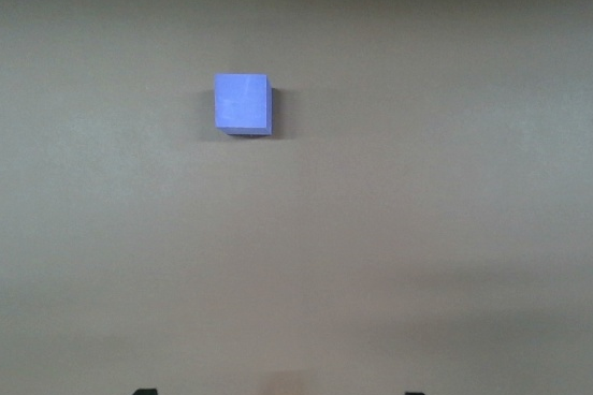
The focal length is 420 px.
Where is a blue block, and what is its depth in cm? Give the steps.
Location: (241, 93)
Endpoints: (215, 104), (271, 104)
Span in pixels = 271 - 215 = 56 px
Actual span ≈ 6.4 cm
Distance = focal length * actual span / span in pixels = 420 * 6.4 / 56 = 48.0 cm
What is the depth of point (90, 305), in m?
0.569
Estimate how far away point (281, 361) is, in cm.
58.2
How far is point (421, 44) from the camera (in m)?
0.526
